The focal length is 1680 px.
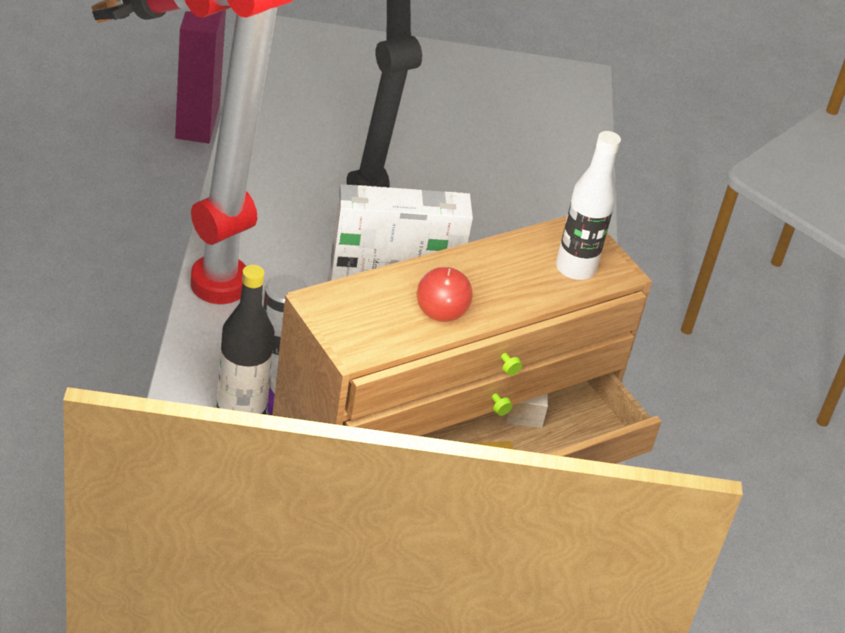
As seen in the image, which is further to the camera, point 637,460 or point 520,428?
point 637,460

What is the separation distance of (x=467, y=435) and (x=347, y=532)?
0.529 metres

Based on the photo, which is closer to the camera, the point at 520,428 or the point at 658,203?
the point at 520,428

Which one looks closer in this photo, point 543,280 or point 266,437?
point 266,437

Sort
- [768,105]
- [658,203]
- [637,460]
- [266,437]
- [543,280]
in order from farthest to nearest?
[768,105]
[658,203]
[637,460]
[543,280]
[266,437]

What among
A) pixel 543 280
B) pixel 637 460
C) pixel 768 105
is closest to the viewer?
pixel 543 280

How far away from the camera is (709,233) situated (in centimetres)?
418.4

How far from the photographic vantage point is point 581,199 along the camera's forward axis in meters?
2.320

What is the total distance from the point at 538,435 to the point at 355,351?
394mm

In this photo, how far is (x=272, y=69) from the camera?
10.703 ft

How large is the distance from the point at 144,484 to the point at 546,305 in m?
0.675

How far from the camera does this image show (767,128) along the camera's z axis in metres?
4.557

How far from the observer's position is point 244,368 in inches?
96.44

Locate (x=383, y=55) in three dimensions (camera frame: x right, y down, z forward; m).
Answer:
(-0.062, -0.411, 2.656)

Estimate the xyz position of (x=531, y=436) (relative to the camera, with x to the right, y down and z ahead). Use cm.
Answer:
(16.1, 17.8, 250.0)

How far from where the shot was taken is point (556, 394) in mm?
2572

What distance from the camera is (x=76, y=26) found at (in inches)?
176.09

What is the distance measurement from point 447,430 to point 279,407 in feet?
0.829

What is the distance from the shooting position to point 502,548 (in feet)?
6.518

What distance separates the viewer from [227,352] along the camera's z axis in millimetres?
2444

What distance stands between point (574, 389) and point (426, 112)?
84.3cm

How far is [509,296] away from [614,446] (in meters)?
0.281

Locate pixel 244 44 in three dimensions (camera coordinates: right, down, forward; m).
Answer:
(-0.254, -0.388, 2.404)
